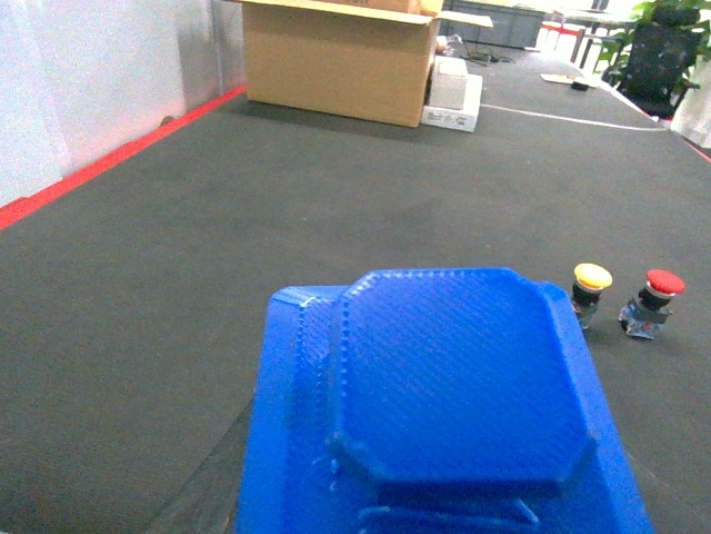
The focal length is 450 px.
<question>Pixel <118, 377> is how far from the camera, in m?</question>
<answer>Depth: 0.419m.</answer>
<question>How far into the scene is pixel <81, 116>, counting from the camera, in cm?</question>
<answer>The depth is 77.9cm.</answer>
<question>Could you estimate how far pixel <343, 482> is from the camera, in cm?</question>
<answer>6.3cm, roughly.</answer>
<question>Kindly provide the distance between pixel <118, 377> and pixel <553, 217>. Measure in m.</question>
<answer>My estimate is 0.710m.</answer>
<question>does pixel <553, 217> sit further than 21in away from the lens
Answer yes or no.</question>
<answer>yes</answer>
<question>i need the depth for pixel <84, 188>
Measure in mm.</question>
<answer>Somewhere near 719mm.</answer>
